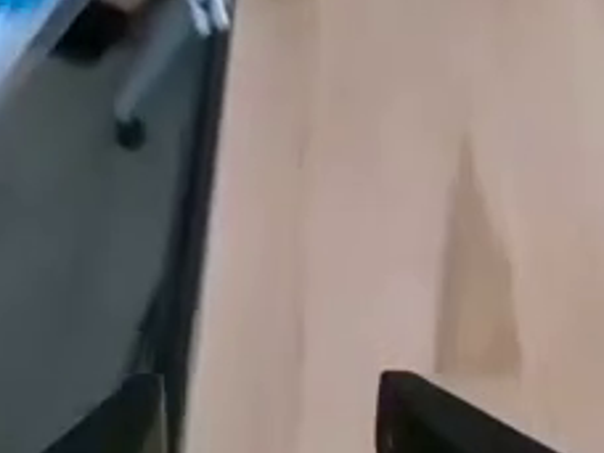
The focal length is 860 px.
camera-to-point column 390, row 152 distance (centimeters) ... 38.4
measured depth of point column 396, row 358 (centimeters) ... 32.3
depth to point column 210, row 327 (centimeters) ... 36.8
Euclidean point column 329, row 120–point column 499, row 218 (centimeters) ... 10.6
point column 329, row 120 depth estimate (centimeters) ... 41.2
